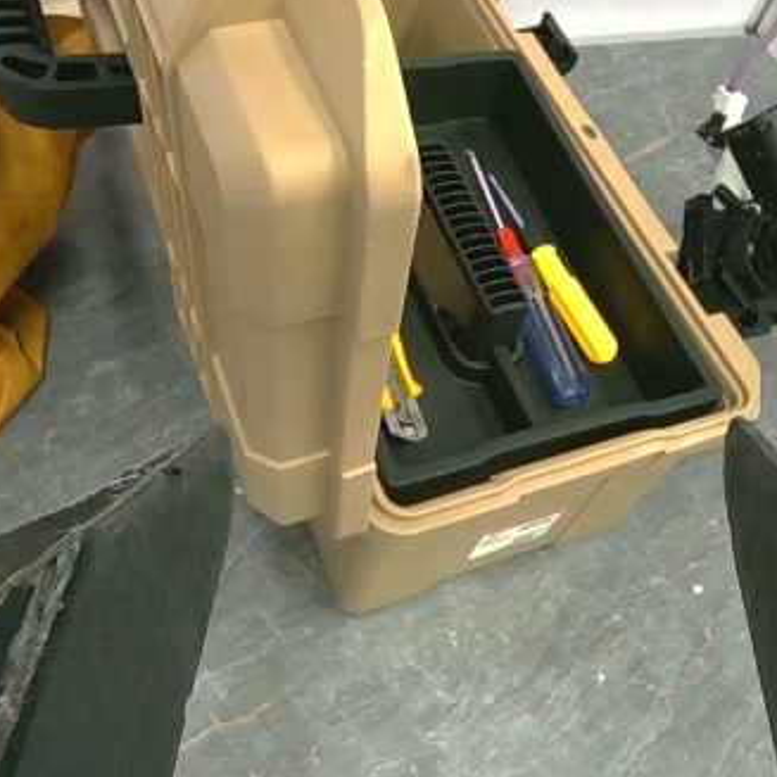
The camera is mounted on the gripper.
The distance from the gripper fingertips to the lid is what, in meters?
0.143 m
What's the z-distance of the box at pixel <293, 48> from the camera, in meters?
0.233 m
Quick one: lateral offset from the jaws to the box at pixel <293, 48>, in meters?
left 0.047 m
